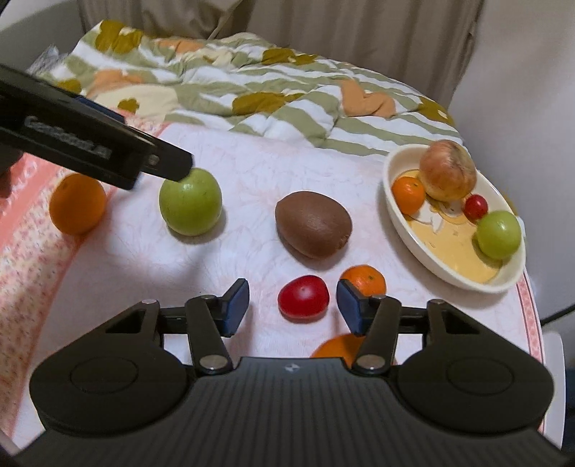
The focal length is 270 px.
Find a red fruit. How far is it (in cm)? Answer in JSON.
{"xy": [304, 299], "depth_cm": 17.3}
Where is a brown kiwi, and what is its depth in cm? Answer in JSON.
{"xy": [312, 221], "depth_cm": 19.5}
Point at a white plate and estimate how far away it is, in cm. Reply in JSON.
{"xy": [404, 159], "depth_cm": 28.8}
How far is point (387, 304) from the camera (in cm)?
9.0
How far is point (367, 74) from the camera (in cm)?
102.9
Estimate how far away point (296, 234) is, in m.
0.20
